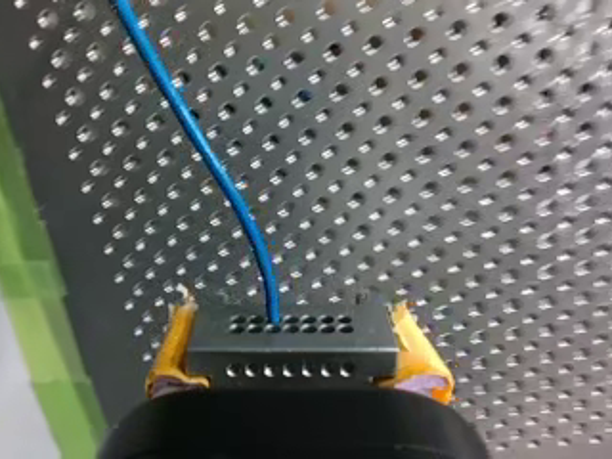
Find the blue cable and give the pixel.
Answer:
[209,163]

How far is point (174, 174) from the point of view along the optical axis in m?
0.322

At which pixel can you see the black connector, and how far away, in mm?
(291,350), 110 mm

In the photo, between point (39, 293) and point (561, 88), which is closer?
point (561, 88)

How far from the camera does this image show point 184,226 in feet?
1.108

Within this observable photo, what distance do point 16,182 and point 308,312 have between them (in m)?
0.269

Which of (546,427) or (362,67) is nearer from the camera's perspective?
(362,67)

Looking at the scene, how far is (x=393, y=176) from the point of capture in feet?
1.043

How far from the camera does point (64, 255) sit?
1.136ft

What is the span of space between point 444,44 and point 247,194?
128 millimetres

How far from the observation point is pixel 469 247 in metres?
0.337

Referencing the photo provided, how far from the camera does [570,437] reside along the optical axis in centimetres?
38.6

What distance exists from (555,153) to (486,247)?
62 millimetres

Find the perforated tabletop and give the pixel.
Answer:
(494, 192)

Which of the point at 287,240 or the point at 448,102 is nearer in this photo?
the point at 448,102

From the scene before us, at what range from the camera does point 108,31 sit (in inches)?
11.51

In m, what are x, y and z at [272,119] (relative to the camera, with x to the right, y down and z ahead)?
(-0.018, -0.058, 0.307)

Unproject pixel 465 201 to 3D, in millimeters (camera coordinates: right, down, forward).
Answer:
(88, -15, 322)

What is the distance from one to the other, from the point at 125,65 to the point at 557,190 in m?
0.239

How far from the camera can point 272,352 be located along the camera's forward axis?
0.110m
